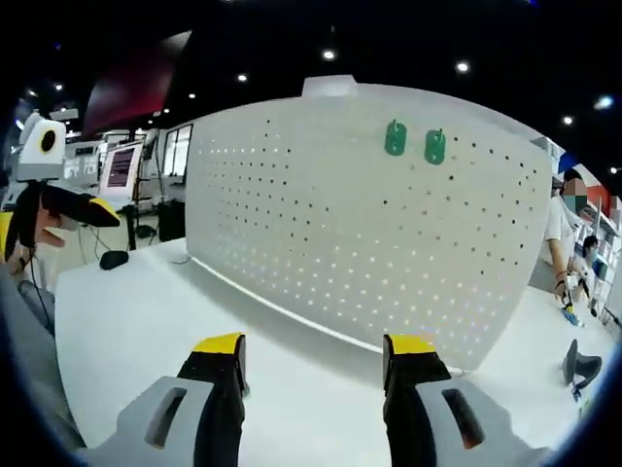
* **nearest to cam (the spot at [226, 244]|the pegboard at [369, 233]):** pegboard at [369, 233]
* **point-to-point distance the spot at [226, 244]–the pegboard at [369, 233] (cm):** 28.9
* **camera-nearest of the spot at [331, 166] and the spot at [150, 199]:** spot at [331, 166]
